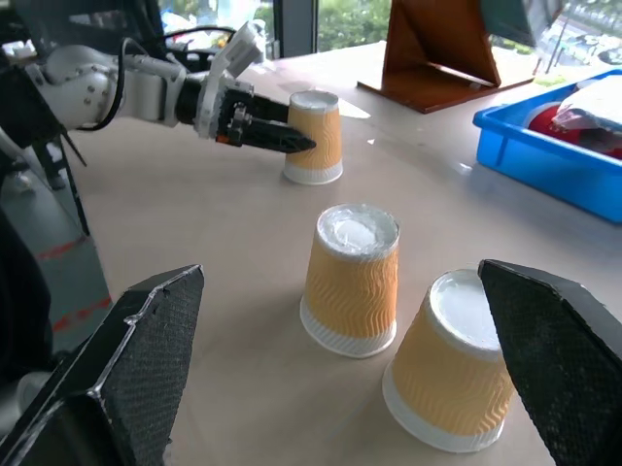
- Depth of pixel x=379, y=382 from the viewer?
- around 24.6cm
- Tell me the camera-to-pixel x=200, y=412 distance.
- around 23.1cm
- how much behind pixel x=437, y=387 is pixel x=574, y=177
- around 18.4cm
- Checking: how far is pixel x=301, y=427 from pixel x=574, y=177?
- around 36.4cm
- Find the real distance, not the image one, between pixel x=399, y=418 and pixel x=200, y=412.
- around 12.0cm
